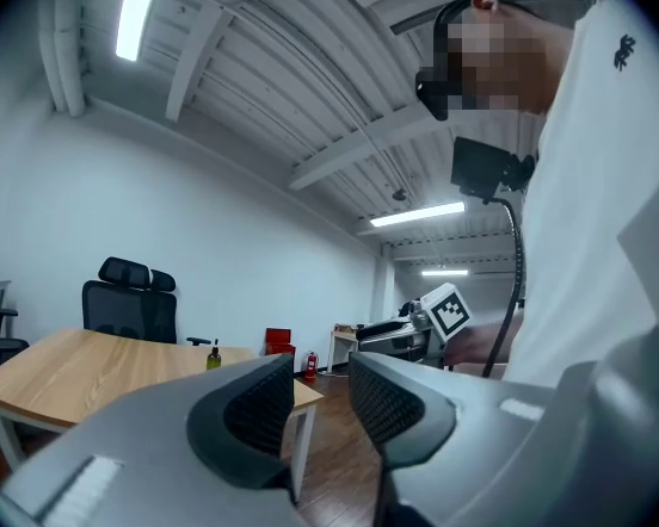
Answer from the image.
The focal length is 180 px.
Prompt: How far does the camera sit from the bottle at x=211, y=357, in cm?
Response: roughly 49.7 cm

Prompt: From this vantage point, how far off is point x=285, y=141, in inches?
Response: roughly 62.4 in

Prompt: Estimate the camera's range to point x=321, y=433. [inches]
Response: roughly 40.5 in

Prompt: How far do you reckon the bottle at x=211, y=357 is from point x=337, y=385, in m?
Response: roughly 1.962 m

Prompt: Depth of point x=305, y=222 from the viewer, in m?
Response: roughly 2.258 m

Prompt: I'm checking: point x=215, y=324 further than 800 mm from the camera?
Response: yes

